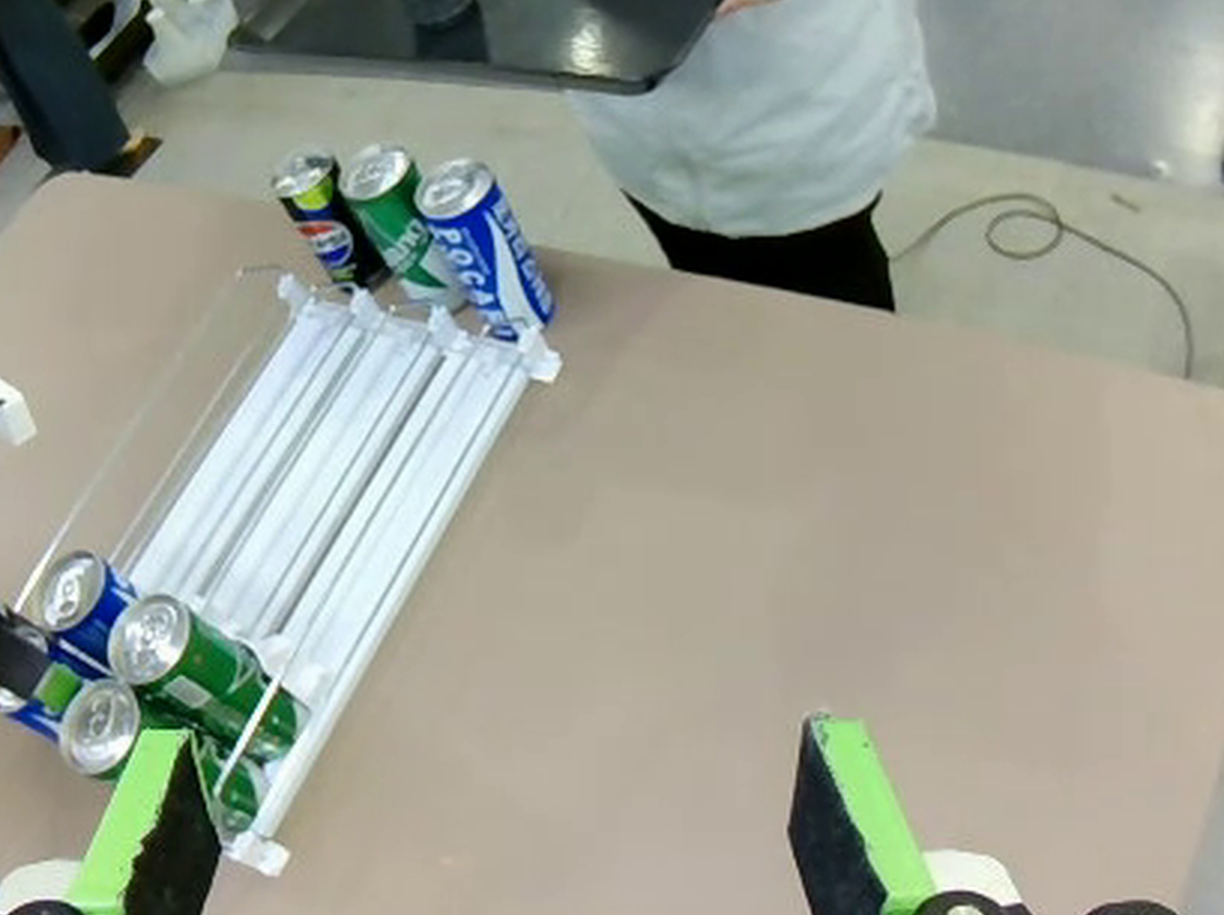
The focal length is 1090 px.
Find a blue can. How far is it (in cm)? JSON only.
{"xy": [459, 198], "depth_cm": 67.7}
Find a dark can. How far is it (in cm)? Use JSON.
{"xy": [360, 258], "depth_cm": 78.5}
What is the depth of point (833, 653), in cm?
56.3
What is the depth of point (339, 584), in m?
0.739
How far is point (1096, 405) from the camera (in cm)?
55.8
